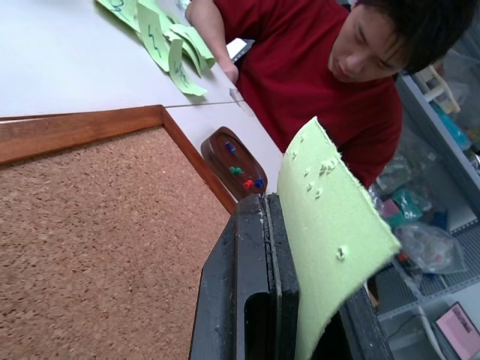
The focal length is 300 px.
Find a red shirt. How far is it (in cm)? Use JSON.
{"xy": [287, 84], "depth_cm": 73.8}
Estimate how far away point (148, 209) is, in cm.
17.8
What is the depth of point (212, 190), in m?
0.255
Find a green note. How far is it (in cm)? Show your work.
Position in the image: (178, 76)
Edges: (170, 45), (193, 93)
Size in the image = √((193 − 170)² + (93 − 45)²) = 53 px
True size ≈ 6.1 cm
Depth = focal length × true size / size in the image = 300 × 6.1 / 53 = 34.5 cm
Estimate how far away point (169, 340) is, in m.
0.140
